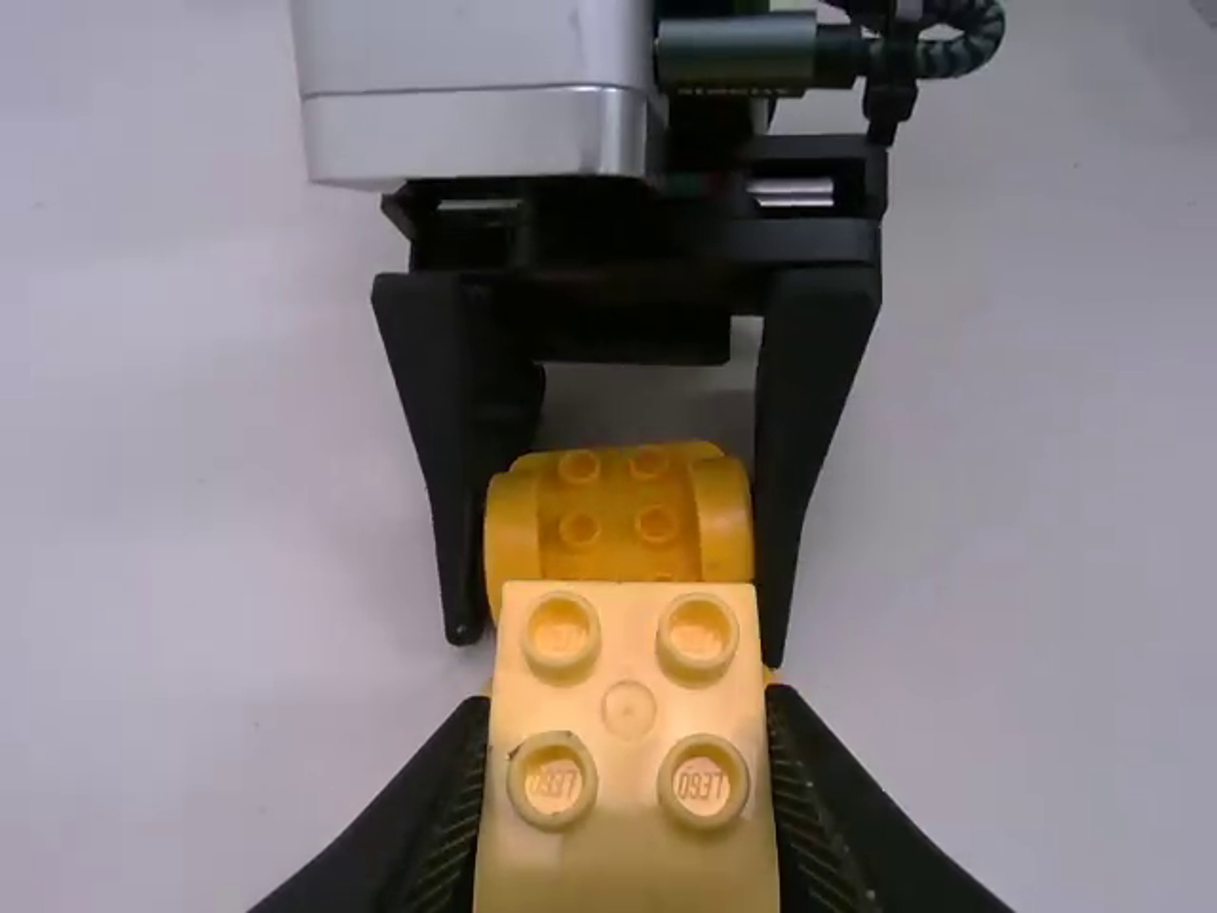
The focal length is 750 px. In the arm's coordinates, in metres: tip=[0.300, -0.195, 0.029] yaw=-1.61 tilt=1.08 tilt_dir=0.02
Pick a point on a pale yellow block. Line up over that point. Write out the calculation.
Pale yellow block: pixel (628, 820)
Going straight down, the gripper lands at: (628, 733)
Offset right in the picture ≈ 0.000 m
Offset up in the picture ≈ -0.012 m
Picture right, in the arm's axes = (cos(yaw), sin(yaw)) = (cos(-1.61), sin(-1.61)) = (-0.039, -0.999)
Picture up, in the arm's axes = (-sin(yaw), cos(yaw)) = (0.999, -0.039)
Move = offset right × picture right + offset up × picture up = 0.000 × (-0.039, -0.999) + (-0.012) × (0.999, -0.039) = (-0.012, 0.000) m
Target = tip + move = (0.300, -0.195) + (-0.012, 0.000) = (0.288, -0.195) m
Length of the move = √((-0.012)² + 0.000²) = 0.012 m
Lined up before moving (within 0.02 m)? 0.012 < 0.02, so yes
